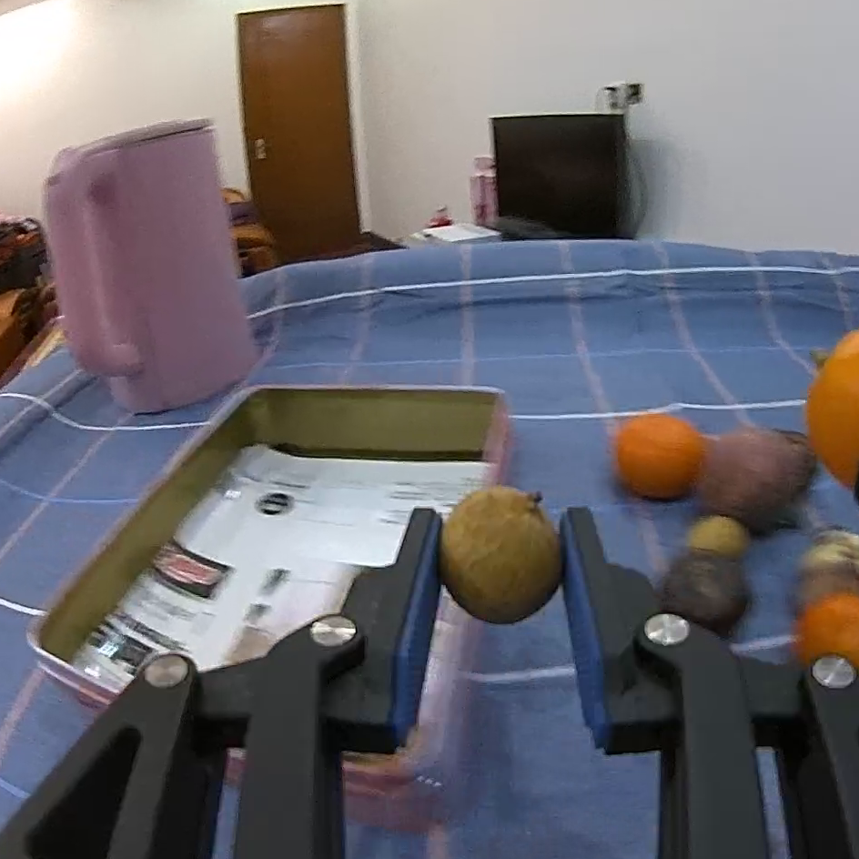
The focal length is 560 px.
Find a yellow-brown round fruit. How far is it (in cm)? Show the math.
Location: (498, 540)
Edge pixels: (439, 555), (560, 555)
Span in pixels = 560 − 439 = 121 px
Actual span ≈ 2.4 cm
Distance from the camera = focal length × actual span ÷ span in pixels = 560 × 2.4 ÷ 121 = 11.1 cm
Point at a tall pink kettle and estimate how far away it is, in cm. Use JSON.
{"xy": [144, 265], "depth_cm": 33.3}
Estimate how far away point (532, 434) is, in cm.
32.7
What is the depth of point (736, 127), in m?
1.322
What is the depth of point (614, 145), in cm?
158.8
